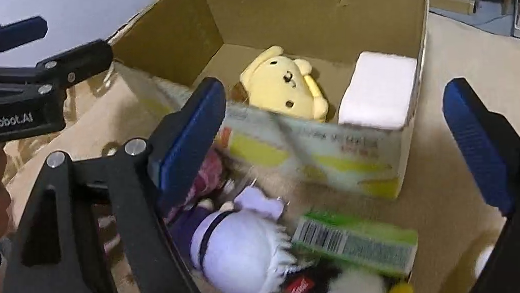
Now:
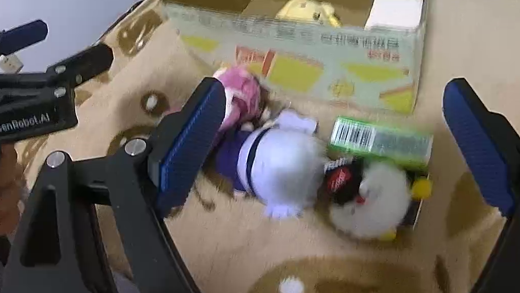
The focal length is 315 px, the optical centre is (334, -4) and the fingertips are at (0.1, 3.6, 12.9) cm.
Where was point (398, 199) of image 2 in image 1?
out of view
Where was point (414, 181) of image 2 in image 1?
[392, 286]
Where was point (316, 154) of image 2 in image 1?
[277, 250]
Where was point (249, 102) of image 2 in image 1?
[206, 177]
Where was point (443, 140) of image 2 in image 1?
[430, 241]
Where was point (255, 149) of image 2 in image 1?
[209, 236]
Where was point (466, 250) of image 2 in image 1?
out of view
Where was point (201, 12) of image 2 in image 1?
[151, 78]
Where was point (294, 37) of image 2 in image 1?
[252, 121]
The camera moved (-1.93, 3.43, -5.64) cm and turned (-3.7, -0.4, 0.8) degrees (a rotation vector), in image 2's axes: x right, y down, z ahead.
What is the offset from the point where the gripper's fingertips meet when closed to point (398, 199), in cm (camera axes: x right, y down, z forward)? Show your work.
Same point in image 1: out of view, so can't triangulate
Depth by eye ≈ 17.4 cm
Right of the camera ≈ 4.2 cm
Down from the camera ≈ 13.5 cm
Offset = (right, down, depth) - fingertips = (4.2, 13.5, 17.4) - (0.1, 3.6, 12.9) = (4.1, 9.9, 4.5) cm
Is that point where the fingertips would close? no
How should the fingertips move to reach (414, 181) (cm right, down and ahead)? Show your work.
Same point in image 1: (392, 286)
Lens distortion: too large to triangulate
Depth by eye ≈ 19.6 cm
Right of the camera ≈ 5.9 cm
Down from the camera ≈ 13.5 cm
Offset = (right, down, depth) - fingertips = (5.9, 13.5, 19.6) - (0.1, 3.6, 12.9) = (5.8, 9.9, 6.7) cm
Is that point where the fingertips would close? no
